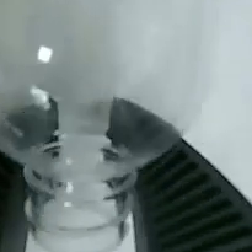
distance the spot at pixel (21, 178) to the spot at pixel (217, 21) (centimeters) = 5.3
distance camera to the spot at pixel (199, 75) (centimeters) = 12.4
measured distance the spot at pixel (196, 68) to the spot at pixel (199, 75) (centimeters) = 0.2
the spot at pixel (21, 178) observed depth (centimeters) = 11.2
